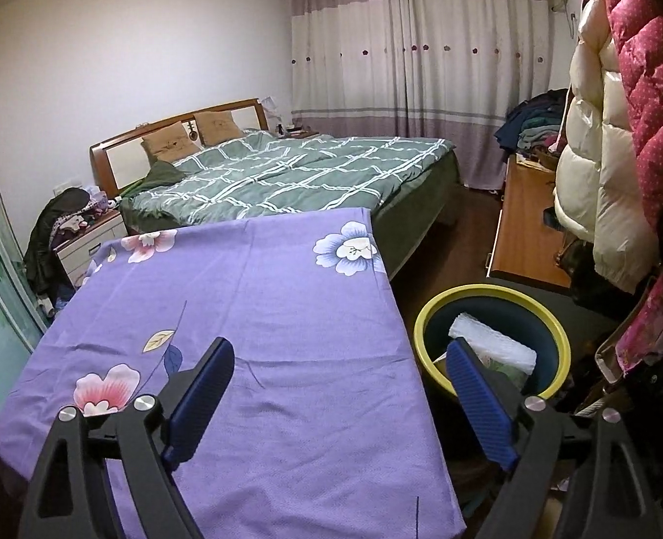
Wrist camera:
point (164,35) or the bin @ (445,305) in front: The bin @ (445,305).
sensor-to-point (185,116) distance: 2282 mm.
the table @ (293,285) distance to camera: 426 mm.
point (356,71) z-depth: 2804 mm.
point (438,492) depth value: 174 mm.
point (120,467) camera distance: 190 mm.
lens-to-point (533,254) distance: 726 mm.
